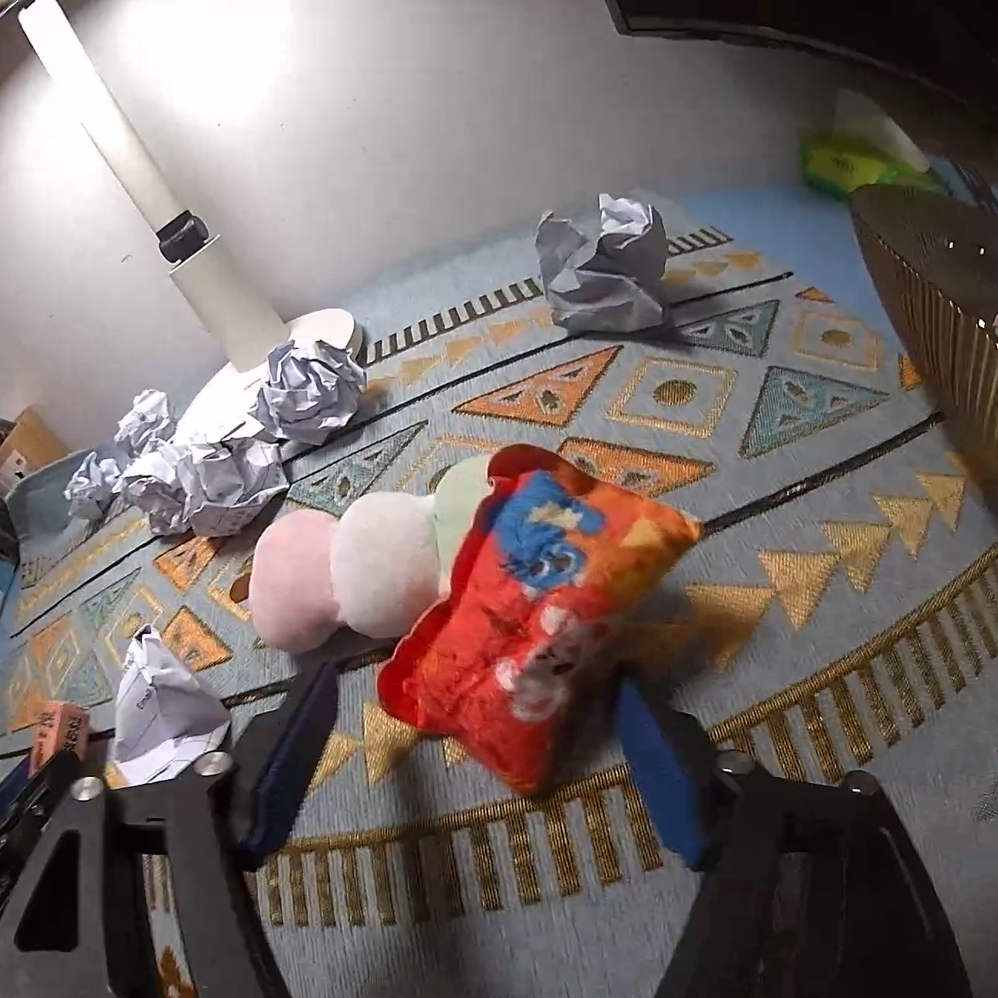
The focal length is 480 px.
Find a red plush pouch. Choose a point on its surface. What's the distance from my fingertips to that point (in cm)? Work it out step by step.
Where the fingertips would meet: at (473, 675), depth: about 12.9 cm
Red plush pouch: at (560, 552), depth: about 10.5 cm
Ahead = object depth - fingertip depth = 10.5 - 12.9 = -2.4 cm
Right of the fingertips: about 1.9 cm
Down from the fingertips: about -3.5 cm
Straight-line distance = sqrt(ahead^2 + right^2 + down^2) = sqrt((-2.4)^2 + 1.9^2 + (-3.5)^2) = 4.6 cm
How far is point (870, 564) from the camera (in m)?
0.11
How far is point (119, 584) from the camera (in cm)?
24.7
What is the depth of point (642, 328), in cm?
18.6
